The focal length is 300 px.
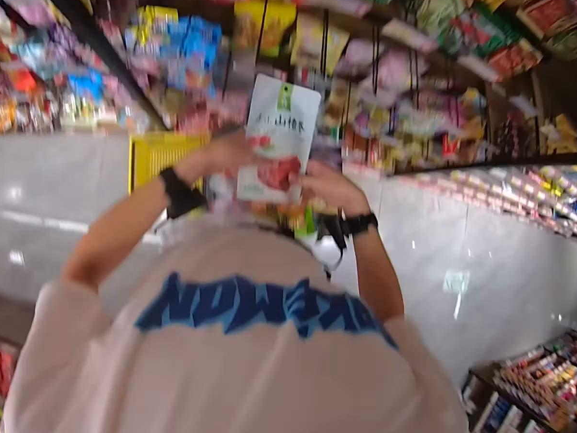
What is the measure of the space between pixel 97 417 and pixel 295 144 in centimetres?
50.5

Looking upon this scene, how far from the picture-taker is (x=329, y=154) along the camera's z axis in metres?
1.11

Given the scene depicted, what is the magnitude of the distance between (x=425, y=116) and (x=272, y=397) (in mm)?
965

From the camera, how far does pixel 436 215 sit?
1866 mm

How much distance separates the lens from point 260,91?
473mm

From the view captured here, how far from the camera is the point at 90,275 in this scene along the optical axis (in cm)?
31.5

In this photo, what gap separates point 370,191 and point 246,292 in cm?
163.3

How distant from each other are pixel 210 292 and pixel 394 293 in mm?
346

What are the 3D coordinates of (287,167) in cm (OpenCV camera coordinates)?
(0.0, -8.6, 52.1)

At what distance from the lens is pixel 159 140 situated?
1269 millimetres

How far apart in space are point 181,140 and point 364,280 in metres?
1.10

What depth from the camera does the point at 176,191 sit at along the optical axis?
0.42 metres

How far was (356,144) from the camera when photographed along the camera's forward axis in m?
1.49

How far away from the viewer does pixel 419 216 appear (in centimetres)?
188.1

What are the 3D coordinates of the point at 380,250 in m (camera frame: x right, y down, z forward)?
(0.166, 0.058, 0.514)

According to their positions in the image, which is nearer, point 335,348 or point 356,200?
point 335,348

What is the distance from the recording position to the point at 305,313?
24.2cm

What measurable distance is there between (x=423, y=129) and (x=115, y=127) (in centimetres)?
136.2

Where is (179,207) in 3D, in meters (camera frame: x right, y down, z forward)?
(-0.170, -0.015, 0.442)
